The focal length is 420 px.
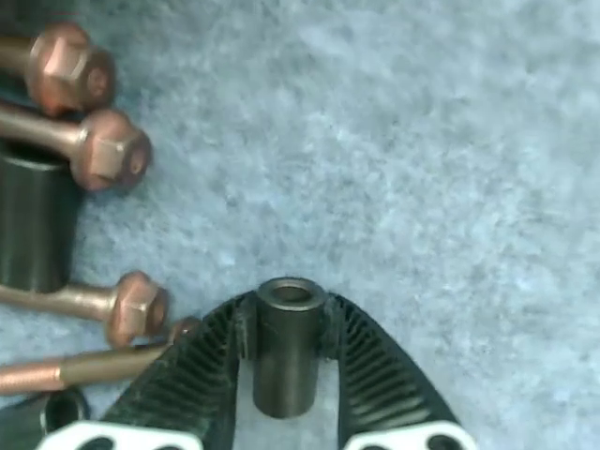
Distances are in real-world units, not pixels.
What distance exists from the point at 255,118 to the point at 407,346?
0.077 meters

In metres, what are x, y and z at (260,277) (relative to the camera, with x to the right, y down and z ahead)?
(-0.014, 0.015, 0.118)

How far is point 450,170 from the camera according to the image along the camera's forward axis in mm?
105

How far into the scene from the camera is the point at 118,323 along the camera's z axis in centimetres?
10.6

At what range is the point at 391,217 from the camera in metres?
0.110

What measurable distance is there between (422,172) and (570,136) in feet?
0.116

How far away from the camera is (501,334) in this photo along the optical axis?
121 millimetres

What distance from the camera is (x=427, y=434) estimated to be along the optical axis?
2.94 inches

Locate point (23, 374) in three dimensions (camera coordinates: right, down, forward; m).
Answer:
(-0.084, 0.043, 0.123)

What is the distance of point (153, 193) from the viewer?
0.110 metres

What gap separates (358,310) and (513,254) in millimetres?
44

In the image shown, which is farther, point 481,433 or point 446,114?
point 481,433

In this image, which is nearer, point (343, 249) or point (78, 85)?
point (78, 85)

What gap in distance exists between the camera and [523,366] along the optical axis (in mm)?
124

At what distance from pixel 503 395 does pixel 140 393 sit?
10.4 centimetres

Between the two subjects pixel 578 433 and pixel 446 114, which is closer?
pixel 446 114

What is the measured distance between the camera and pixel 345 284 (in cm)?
11.7

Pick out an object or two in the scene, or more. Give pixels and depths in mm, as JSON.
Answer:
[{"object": "short dark metal sleeve", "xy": [287, 365], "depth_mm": 110}]
